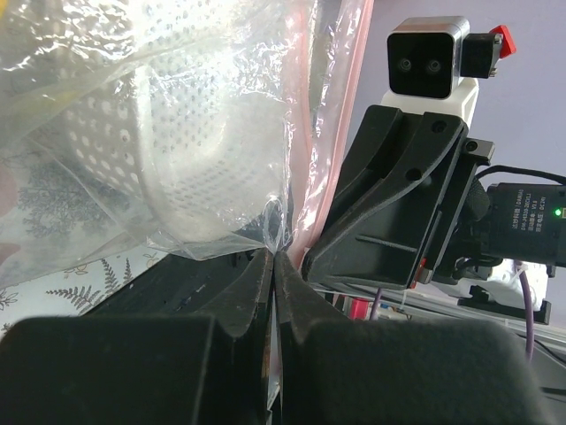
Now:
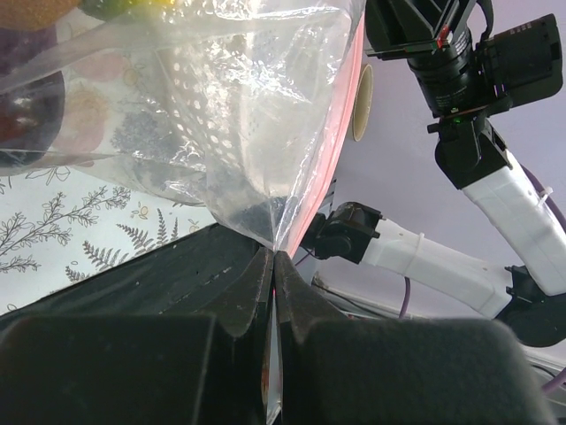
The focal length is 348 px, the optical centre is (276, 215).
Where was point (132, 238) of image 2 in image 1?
[71, 299]
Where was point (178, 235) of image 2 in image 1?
[132, 275]
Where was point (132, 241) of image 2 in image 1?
[71, 302]
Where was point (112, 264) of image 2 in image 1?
hidden
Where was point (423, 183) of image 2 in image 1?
hidden
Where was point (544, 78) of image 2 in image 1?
moved
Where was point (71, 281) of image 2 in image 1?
out of view
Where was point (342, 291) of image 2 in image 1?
hidden
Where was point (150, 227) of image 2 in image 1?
[94, 279]
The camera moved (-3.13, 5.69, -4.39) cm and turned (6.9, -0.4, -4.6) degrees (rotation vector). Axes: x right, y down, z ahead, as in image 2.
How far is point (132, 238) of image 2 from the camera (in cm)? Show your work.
In image 1: (71, 299)
Lens distortion: small
With the camera's turn undone = (71, 299) rotated by (-6.9, 0.4, 4.6) degrees = (59, 327)
Shift in y = 327 - 238 = 89 px
Pixels from centre = 327 - 215 = 112 px
Depth = (focal length * move down - pixels from centre * move ahead) / shift = (348 * 5.69 - 112 * (-4.39)) / 89 = (1980.12 - (-491.68)) / 89 = 2471.8 / 89 = 27.8 cm
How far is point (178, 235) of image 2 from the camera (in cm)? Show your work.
In image 1: (132, 275)
Lens distortion: small
With the camera's turn undone = (132, 275) rotated by (-6.9, 0.4, 4.6) degrees = (125, 307)
Shift in y = 307 - 235 = 72 px
Pixels from centre = 307 - 215 = 92 px
Depth = (focal length * move down - pixels from centre * move ahead) / shift = (348 * 5.69 - 92 * (-4.39)) / 72 = (1980.12 - (-403.88)) / 72 = 2384 / 72 = 33.1 cm
